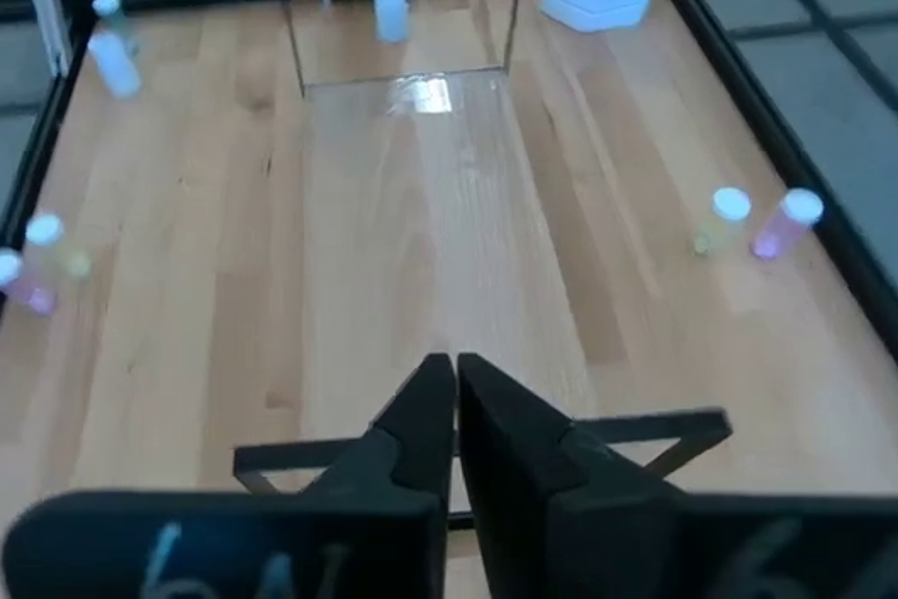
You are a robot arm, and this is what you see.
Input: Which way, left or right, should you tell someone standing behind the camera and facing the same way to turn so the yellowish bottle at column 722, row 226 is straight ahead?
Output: right
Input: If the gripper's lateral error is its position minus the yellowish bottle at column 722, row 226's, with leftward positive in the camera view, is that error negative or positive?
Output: positive
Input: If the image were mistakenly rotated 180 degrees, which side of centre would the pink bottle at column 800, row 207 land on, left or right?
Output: left
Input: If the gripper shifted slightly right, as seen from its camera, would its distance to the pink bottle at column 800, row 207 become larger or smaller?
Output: smaller
